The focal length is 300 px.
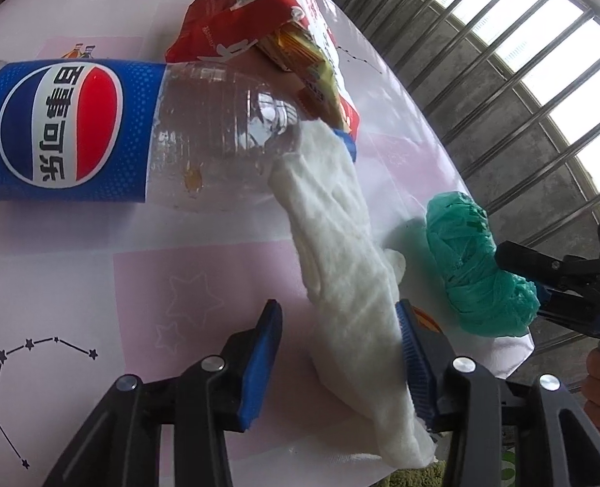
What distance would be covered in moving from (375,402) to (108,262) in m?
0.12

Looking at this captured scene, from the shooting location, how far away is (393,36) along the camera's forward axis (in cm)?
104.5

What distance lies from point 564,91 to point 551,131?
0.470ft

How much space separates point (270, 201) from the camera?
0.16m

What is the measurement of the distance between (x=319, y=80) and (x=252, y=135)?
0.05 meters

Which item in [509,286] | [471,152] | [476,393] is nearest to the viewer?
[476,393]

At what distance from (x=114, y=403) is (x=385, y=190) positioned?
20.5 cm

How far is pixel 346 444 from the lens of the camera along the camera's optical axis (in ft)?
0.38

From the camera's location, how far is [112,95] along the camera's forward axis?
3.19 inches

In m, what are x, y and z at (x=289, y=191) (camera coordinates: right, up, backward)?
(-0.003, 0.016, -0.092)

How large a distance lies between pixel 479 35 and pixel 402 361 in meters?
1.12

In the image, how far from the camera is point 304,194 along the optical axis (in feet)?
0.31

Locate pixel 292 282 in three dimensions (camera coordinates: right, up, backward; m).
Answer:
(-0.004, -0.019, -0.144)

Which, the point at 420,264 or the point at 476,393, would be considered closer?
the point at 476,393

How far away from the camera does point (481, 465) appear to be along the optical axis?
38 millimetres

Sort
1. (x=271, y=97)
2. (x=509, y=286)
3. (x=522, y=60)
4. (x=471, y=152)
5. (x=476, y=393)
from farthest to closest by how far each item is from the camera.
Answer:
1. (x=471, y=152)
2. (x=522, y=60)
3. (x=509, y=286)
4. (x=271, y=97)
5. (x=476, y=393)

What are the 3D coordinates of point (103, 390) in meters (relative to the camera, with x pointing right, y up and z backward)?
(-0.077, -0.056, -0.086)

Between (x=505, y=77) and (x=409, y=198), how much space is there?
85.5cm

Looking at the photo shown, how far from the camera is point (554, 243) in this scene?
0.62m

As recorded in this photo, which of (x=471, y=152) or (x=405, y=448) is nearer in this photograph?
(x=405, y=448)

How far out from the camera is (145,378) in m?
0.10

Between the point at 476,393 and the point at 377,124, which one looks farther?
the point at 377,124

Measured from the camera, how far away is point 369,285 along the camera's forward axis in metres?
0.09
